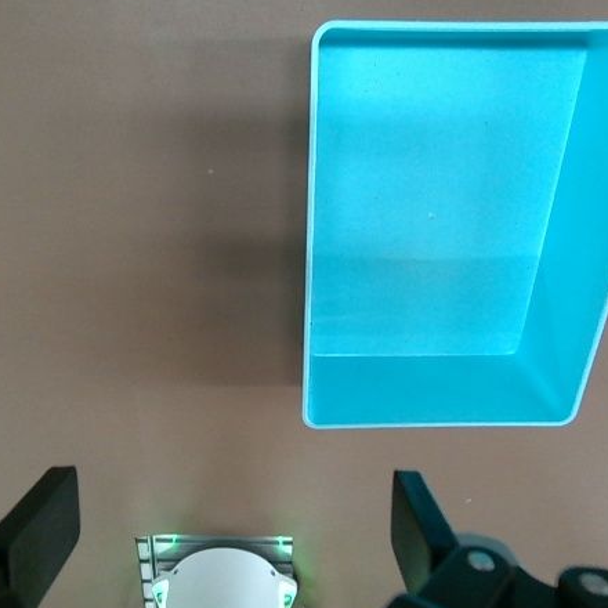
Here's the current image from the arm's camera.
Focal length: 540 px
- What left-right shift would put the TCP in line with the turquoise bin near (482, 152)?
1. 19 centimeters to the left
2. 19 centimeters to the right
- 2. 19 centimeters to the right
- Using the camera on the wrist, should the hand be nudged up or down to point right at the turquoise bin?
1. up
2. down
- 1. up
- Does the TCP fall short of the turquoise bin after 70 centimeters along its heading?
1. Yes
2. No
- 2. No
